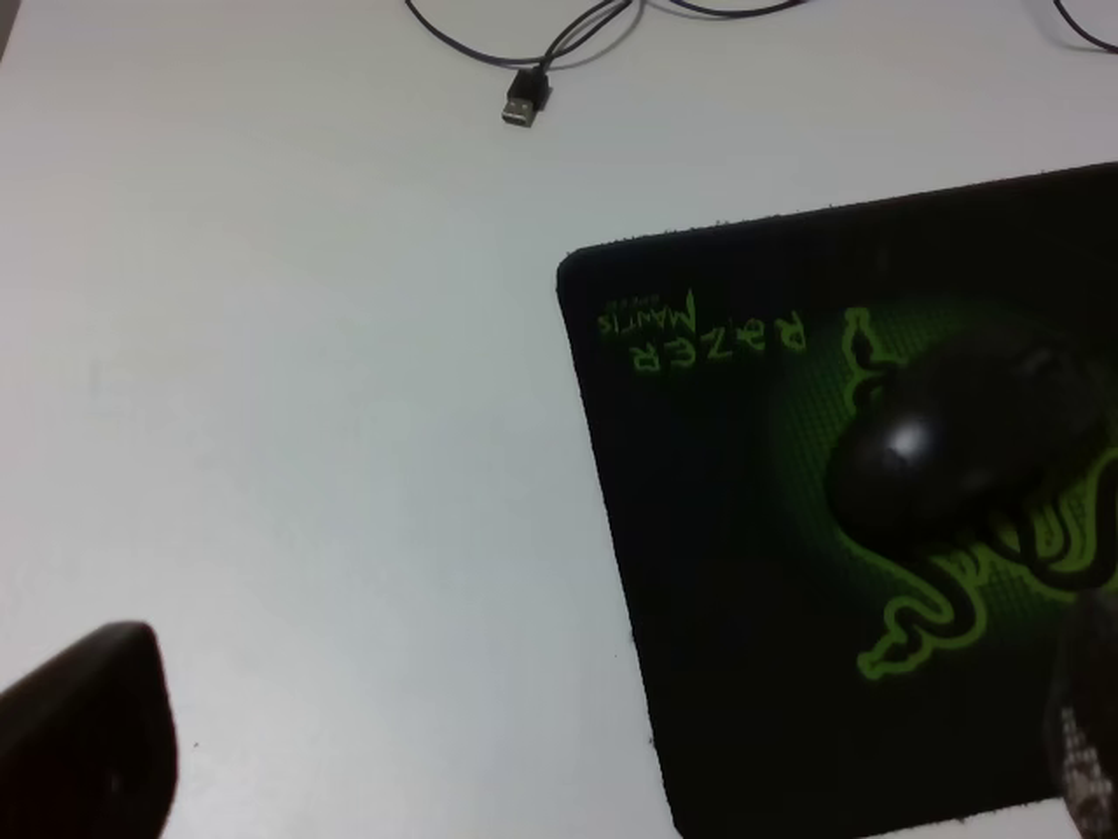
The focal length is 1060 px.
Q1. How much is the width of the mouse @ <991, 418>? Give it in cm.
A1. About 5.9 cm, judging by the image.

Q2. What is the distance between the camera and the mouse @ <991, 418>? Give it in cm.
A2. Estimated at 36.2 cm.

